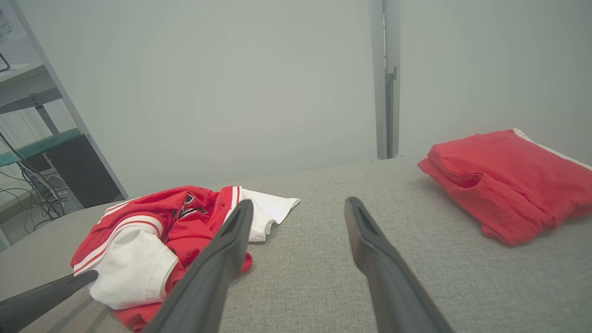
If I'm looking through this camera, how far away is pixel [428, 32]? Tell me briefly.
Answer: 22.0 in or so.
Is it pixel [250, 310] or pixel [369, 23] that's farther from the camera? Answer in a sentence.
Answer: I'd go with pixel [369, 23].
Which of pixel [311, 310] and pixel [41, 146] is at the front, depth-wise? Answer in a sentence.
Answer: Pixel [311, 310] is closer.
